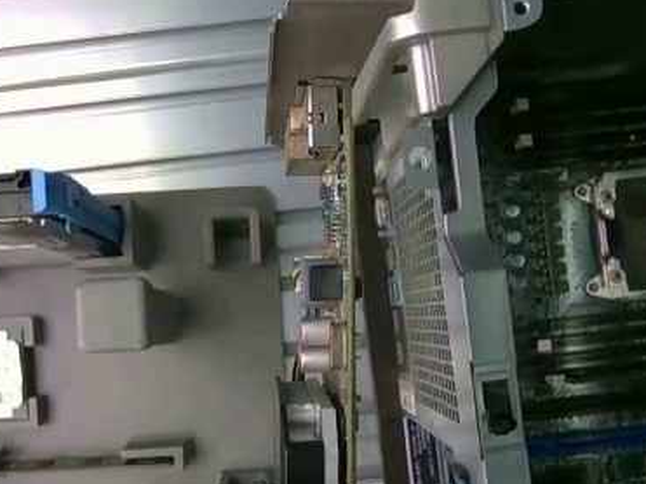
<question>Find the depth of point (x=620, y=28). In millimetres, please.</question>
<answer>approximately 331 mm</answer>
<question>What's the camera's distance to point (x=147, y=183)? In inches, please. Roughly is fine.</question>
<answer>approximately 16 in</answer>
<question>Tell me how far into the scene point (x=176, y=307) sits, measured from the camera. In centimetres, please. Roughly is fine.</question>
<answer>approximately 40 cm</answer>
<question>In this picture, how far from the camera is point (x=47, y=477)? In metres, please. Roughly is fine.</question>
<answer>approximately 0.39 m</answer>
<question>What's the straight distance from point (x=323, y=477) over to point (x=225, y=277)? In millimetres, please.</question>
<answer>approximately 277 mm</answer>
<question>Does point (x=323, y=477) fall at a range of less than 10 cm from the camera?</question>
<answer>no</answer>
